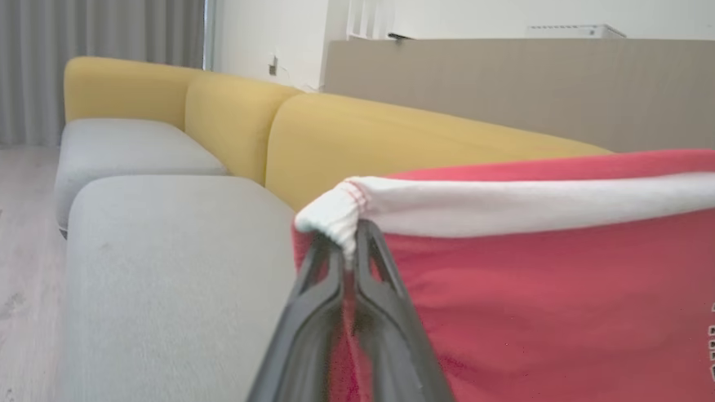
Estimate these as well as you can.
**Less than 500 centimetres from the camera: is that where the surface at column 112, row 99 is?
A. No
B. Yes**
B. Yes

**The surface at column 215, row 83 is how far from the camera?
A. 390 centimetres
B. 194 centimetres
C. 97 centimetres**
B. 194 centimetres

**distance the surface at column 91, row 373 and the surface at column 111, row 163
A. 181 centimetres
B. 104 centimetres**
B. 104 centimetres

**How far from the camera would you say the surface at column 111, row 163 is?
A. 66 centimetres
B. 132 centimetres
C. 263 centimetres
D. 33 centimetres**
B. 132 centimetres

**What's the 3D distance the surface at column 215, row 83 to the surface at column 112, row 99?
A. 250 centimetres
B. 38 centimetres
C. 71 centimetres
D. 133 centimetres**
C. 71 centimetres

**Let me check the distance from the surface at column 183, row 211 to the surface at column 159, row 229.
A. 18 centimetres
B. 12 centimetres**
B. 12 centimetres

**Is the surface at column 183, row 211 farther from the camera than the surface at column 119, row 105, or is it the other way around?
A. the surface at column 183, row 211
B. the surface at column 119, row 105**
B. the surface at column 119, row 105

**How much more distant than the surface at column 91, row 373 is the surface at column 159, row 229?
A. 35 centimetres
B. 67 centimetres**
A. 35 centimetres

